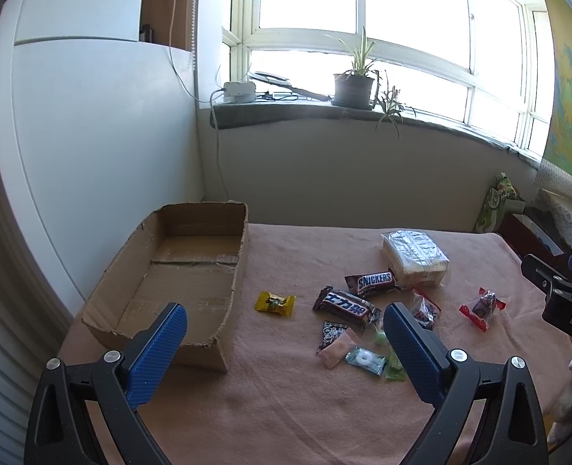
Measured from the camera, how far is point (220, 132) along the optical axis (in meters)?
0.723

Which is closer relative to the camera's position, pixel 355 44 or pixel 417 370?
pixel 417 370

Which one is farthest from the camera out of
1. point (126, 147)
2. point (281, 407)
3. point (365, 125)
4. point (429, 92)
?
point (429, 92)

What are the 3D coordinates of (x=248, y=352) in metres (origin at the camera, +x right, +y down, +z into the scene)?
(-0.040, 0.130, 0.238)

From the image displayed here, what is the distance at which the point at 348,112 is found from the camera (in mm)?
678

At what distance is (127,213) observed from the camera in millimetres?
407

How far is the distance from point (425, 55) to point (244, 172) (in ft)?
4.792

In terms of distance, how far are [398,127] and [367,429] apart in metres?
0.810

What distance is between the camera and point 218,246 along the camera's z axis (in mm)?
391

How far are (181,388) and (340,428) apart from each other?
0.526ft

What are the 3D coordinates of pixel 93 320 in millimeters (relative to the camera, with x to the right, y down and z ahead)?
(-219, 100, 198)

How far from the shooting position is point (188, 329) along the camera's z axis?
0.254 meters

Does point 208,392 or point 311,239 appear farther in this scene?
point 311,239

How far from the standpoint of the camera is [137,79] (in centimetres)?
35.5

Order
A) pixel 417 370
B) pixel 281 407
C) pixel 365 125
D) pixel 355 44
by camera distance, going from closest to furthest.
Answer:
pixel 417 370 → pixel 281 407 → pixel 365 125 → pixel 355 44

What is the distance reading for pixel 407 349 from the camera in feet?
0.257

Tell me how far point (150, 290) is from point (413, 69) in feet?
5.817

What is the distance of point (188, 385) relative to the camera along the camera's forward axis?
197 mm

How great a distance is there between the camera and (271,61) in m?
1.196

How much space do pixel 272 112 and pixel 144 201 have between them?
0.464 m

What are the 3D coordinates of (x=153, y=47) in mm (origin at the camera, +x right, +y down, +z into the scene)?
(-302, -424, 371)

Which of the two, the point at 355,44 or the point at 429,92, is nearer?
the point at 355,44

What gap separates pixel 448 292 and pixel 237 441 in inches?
13.48
